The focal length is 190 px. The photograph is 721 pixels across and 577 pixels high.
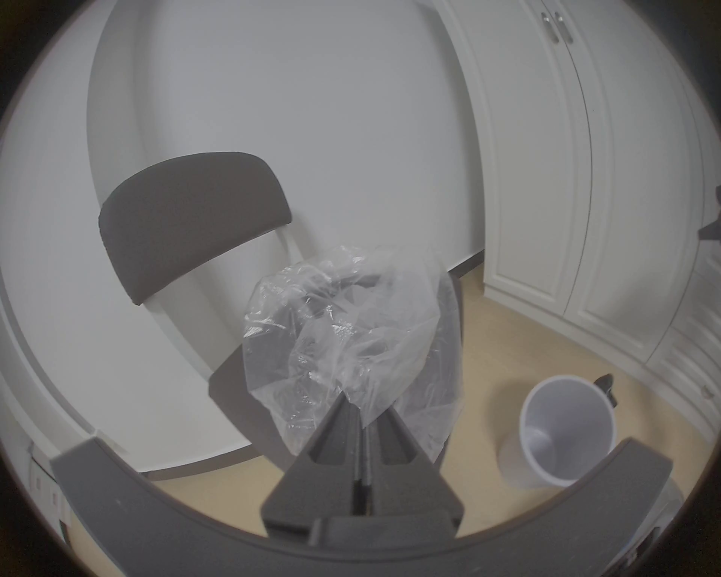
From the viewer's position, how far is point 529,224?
1.746ft

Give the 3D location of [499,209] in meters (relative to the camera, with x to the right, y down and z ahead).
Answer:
(0.541, -0.308, 0.616)

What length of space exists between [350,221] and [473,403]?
73.5 centimetres

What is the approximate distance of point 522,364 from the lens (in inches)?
21.07

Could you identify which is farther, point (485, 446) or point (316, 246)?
point (316, 246)

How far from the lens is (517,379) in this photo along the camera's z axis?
502 mm

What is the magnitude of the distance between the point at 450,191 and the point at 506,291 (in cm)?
53.2

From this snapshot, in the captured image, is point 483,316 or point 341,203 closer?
point 341,203

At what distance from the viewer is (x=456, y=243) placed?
957mm

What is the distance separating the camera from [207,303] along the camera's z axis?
520 mm

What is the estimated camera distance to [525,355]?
55.9 cm

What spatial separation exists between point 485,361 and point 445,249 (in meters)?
0.567

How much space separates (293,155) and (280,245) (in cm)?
28.6

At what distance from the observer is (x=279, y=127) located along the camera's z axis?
450 millimetres

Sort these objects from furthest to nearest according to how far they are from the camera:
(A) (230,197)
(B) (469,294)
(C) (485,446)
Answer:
1. (B) (469,294)
2. (C) (485,446)
3. (A) (230,197)

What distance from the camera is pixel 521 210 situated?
537 mm

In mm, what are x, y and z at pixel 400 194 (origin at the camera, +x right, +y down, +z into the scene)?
(159, -374, 709)

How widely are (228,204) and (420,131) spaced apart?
765mm

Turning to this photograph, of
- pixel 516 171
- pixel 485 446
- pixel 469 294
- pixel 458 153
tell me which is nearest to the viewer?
pixel 485 446

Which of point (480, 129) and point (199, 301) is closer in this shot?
point (199, 301)

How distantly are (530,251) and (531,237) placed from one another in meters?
0.056

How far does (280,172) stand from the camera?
508 mm

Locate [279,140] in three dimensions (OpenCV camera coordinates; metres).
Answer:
(-0.241, -0.444, 0.466)
